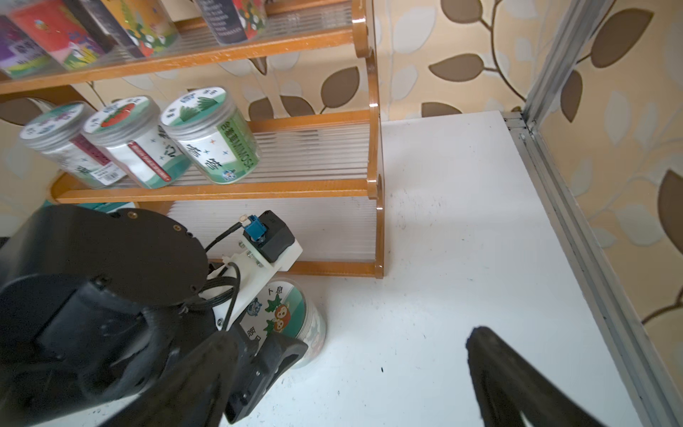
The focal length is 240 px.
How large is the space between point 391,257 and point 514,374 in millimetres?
325

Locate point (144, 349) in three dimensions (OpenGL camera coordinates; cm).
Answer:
(-9.6, -6.2, -11.2)

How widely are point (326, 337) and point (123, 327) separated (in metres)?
0.273

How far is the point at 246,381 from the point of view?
7.64 inches

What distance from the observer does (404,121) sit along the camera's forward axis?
57.3 centimetres

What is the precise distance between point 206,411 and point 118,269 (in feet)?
0.259

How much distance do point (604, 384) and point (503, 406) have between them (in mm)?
333

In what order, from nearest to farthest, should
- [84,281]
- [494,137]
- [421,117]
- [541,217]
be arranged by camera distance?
[84,281]
[541,217]
[494,137]
[421,117]

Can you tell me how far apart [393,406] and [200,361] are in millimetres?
290

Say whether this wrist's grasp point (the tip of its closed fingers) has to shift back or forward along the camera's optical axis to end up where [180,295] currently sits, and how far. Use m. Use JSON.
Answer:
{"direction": "forward", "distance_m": 0.037}

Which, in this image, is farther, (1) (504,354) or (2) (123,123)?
(2) (123,123)

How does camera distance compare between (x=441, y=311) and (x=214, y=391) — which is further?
(x=441, y=311)

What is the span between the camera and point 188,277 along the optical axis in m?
0.142

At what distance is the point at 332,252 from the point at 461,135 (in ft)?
1.198

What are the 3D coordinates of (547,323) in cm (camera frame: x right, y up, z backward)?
(25.9, -13.9, -30.9)

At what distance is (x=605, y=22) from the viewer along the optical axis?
364 mm

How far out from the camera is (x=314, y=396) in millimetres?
306

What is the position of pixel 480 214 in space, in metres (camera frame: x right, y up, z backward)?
(0.228, -0.009, -0.410)

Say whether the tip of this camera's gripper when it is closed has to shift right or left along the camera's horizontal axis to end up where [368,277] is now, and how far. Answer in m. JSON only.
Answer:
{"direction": "right", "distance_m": 0.033}

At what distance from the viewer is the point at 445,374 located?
297mm

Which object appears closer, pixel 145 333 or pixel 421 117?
pixel 145 333

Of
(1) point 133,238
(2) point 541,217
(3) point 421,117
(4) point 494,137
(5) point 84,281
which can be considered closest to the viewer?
(5) point 84,281

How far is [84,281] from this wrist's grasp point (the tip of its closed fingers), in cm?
11.6

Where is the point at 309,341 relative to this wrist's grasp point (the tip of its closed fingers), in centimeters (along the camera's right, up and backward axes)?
(-4.5, -9.8, -19.0)

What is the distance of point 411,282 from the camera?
1.196 ft

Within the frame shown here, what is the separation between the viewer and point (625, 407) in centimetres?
25.7

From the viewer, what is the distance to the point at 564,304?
318 millimetres
